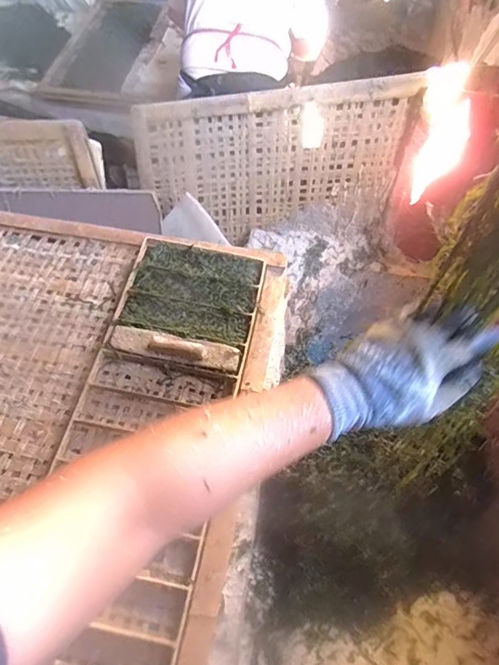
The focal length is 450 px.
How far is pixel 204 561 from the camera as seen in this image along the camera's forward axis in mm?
601

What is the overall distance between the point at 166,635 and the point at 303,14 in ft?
6.024

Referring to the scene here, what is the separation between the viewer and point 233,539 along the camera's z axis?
63.2 cm

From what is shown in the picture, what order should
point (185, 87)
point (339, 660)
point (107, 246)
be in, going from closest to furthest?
1. point (339, 660)
2. point (107, 246)
3. point (185, 87)

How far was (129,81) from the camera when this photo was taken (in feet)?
6.493

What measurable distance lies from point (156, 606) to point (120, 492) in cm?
39.1

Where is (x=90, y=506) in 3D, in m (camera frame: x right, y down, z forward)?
(-0.101, 0.110, 0.281)

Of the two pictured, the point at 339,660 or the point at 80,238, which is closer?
the point at 339,660

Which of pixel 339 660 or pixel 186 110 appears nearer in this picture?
pixel 339 660

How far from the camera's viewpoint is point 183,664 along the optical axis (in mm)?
546

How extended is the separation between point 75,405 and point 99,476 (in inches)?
17.23

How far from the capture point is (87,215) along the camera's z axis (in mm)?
1115

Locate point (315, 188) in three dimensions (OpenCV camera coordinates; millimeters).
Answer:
(168, -365, 1131)

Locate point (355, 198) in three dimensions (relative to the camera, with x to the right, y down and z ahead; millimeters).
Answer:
(270, -341, 1136)

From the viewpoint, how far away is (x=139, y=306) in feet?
2.549

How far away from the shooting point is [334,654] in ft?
2.088

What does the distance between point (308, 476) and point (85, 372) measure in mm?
409

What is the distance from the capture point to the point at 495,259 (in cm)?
36.6

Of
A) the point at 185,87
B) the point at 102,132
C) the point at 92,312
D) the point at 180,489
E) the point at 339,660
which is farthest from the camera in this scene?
the point at 102,132

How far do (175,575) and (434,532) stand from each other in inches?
15.56

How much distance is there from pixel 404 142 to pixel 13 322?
3.050ft

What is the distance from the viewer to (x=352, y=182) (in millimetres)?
1113

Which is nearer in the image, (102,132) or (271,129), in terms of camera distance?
(271,129)
